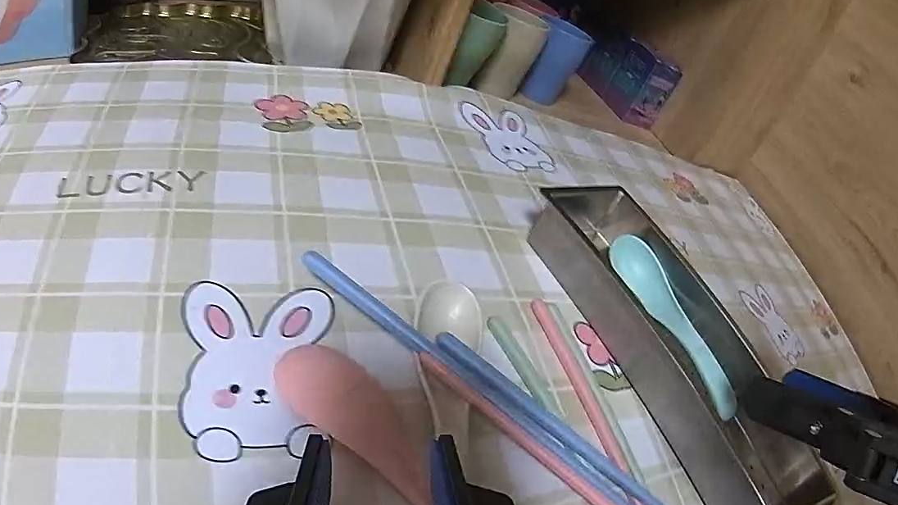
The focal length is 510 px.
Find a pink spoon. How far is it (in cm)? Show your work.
Position in the image: (347, 405)
Opposite edges: (345, 447), (388, 393)
Size in the image = √((388 - 345)² + (447 - 393)²) = 69 px
Real size ≈ 3.1 cm
Depth = focal length × real size / size in the image = 510 × 3.1 / 69 = 22.9 cm
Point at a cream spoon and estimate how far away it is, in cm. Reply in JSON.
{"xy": [451, 311], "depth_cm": 25.3}
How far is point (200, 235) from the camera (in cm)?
26.0
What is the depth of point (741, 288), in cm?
40.0
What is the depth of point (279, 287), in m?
0.25
